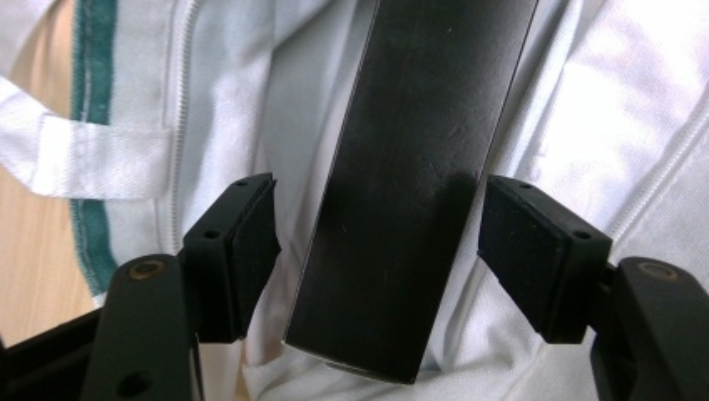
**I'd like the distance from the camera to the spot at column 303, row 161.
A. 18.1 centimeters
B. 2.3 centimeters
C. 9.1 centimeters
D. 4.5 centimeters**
A.

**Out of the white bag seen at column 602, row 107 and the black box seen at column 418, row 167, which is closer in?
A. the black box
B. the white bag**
A.

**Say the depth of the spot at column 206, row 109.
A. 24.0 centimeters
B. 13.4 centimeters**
B.

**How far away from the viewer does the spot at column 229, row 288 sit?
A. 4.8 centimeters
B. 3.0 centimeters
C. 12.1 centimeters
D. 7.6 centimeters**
D.

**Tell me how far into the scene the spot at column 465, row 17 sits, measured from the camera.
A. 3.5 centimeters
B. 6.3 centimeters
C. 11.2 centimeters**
C.

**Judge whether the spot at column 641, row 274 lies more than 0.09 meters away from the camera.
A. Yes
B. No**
B.

